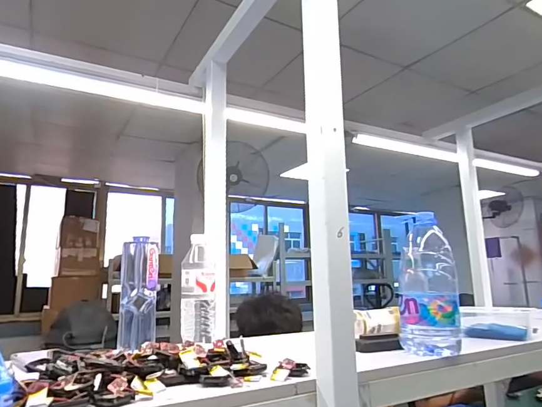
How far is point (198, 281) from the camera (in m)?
0.803
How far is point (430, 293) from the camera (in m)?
0.681
